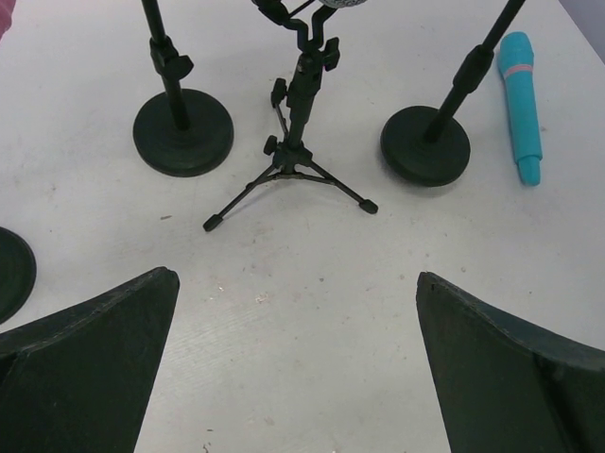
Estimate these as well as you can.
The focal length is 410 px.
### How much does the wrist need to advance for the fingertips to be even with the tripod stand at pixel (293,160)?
25.3 cm

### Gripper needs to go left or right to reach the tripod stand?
left

